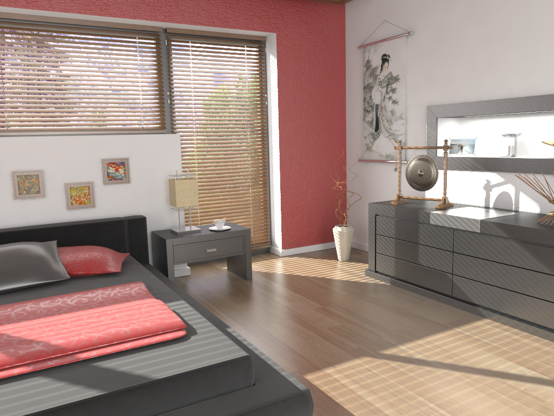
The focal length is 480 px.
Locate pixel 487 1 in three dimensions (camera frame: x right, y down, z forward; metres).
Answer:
(1.49, -1.46, 3.41)

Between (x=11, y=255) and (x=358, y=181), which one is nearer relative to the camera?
(x=11, y=255)

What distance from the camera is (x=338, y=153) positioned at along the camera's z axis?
16.1 ft

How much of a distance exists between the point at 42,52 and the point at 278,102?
79.0 inches

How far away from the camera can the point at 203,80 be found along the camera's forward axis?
4.29 meters

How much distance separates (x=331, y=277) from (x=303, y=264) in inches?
19.2

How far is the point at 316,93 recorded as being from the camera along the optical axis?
185 inches

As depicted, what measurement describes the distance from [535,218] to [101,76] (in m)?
3.35

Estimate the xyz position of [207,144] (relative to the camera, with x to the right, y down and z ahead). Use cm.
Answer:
(-65, -59, 445)

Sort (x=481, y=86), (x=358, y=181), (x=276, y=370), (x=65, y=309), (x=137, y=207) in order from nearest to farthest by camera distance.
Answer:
(x=276, y=370) < (x=65, y=309) < (x=481, y=86) < (x=137, y=207) < (x=358, y=181)

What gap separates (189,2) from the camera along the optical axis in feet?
13.1

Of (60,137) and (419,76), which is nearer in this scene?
(60,137)

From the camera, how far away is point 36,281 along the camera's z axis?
278cm

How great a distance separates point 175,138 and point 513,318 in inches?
109

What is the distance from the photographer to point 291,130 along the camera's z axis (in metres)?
4.61

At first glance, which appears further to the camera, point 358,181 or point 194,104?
point 358,181

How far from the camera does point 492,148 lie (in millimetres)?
3765

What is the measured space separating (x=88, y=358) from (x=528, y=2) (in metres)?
3.32

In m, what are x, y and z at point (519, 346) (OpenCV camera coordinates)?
(1.30, 0.74, 2.57)

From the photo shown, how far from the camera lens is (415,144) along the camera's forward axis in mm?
4121

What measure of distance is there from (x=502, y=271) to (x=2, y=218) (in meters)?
3.35

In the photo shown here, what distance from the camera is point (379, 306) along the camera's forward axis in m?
3.24

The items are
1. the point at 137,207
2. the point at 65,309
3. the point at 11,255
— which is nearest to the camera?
the point at 65,309
